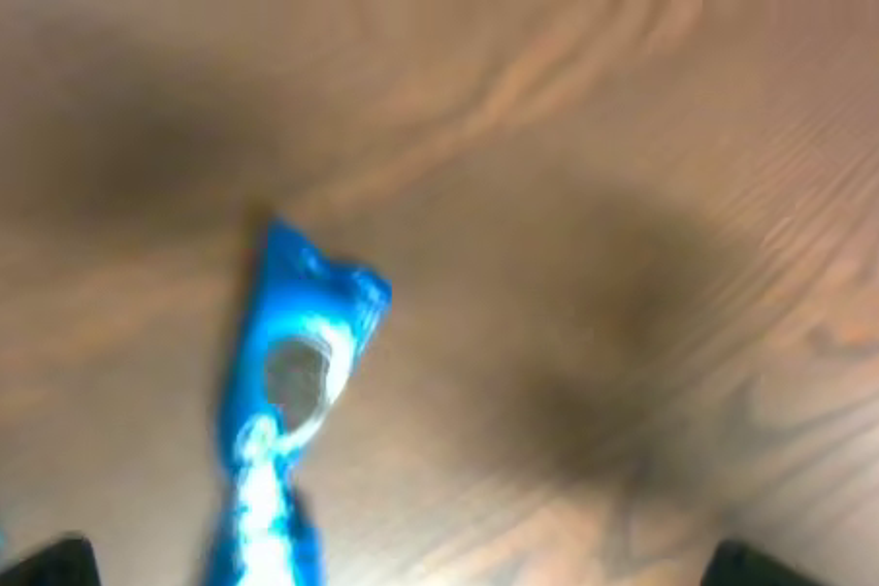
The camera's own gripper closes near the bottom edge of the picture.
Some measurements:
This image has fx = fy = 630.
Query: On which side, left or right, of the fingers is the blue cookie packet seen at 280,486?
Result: Left
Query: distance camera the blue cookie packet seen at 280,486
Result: Roughly 248 mm
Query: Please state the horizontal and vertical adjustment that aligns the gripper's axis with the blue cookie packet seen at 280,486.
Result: Left 45 mm, then down 85 mm
